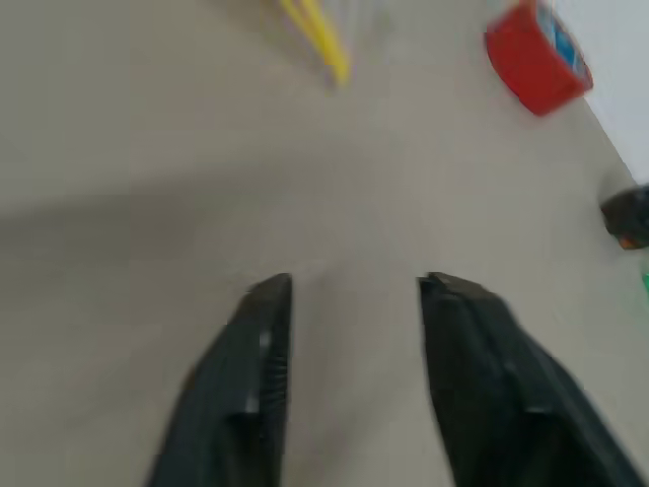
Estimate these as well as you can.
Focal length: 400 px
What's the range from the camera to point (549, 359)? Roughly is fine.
6 cm.
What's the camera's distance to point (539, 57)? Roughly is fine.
36 cm.
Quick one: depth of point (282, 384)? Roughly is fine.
8 cm.
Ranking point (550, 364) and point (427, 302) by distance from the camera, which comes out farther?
Point (427, 302).
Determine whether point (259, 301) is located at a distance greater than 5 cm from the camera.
Yes.
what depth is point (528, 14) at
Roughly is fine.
36 cm.
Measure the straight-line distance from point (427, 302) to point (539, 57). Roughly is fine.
37 cm.
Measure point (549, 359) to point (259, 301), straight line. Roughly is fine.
5 cm.
